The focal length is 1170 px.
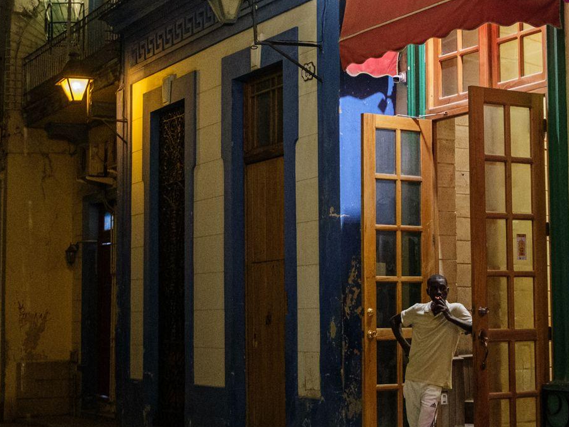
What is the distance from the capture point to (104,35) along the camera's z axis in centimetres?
1858

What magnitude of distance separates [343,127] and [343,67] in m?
0.59

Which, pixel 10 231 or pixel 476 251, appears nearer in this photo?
pixel 476 251

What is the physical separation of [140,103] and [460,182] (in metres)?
5.85

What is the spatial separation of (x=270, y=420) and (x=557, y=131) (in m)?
5.09

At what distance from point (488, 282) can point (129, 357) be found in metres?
7.78

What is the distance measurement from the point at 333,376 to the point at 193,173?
4.20 metres

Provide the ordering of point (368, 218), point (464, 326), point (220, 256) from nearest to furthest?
point (464, 326) → point (368, 218) → point (220, 256)

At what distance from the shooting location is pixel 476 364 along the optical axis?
917 centimetres

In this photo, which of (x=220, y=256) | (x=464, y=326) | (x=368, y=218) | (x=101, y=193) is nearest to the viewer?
(x=464, y=326)

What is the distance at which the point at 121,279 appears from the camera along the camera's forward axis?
1652 centimetres

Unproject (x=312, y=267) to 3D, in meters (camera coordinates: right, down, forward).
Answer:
(0.28, 0.55, 11.79)

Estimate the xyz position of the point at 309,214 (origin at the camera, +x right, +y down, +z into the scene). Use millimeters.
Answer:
(253, 6, 11911)

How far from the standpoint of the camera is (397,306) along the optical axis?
1136cm

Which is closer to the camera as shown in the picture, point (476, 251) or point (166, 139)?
point (476, 251)

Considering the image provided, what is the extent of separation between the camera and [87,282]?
66.3 ft

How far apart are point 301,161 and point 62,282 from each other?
9600mm

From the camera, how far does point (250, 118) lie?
13.5m

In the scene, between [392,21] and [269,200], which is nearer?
[392,21]

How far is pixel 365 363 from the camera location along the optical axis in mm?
11116

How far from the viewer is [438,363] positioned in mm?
9198

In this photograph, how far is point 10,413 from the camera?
65.3 feet

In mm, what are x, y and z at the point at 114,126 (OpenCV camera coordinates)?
(-2664, -1376, 18805)
